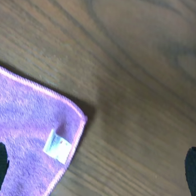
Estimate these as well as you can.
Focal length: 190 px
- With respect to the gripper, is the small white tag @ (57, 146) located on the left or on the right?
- Left!
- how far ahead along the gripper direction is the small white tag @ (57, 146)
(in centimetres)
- 7.4 cm forward.
